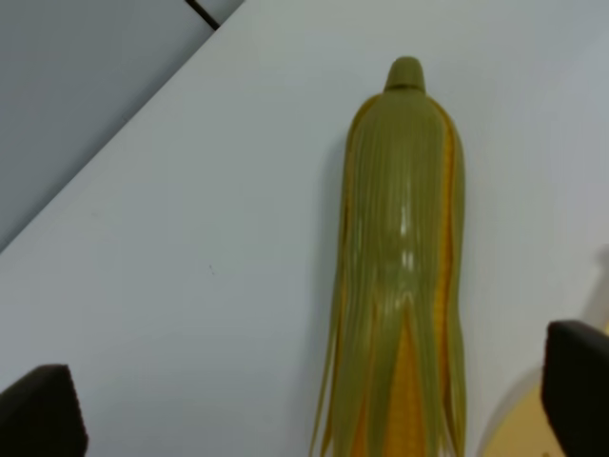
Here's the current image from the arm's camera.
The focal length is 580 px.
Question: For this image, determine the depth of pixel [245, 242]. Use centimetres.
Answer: 28.6 cm

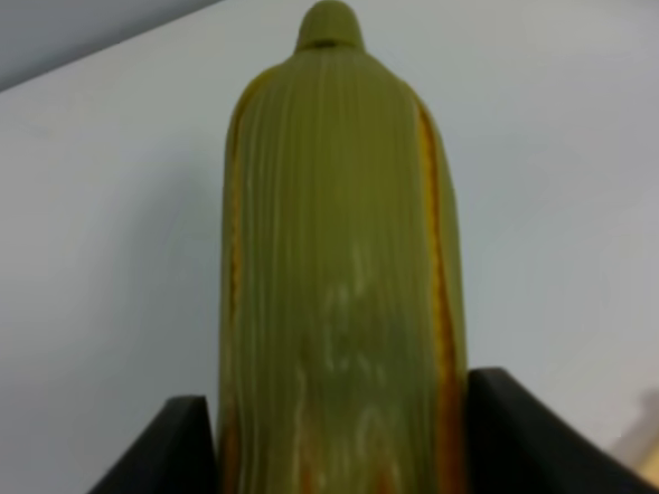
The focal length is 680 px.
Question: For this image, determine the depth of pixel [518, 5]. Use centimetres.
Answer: 27.2 cm

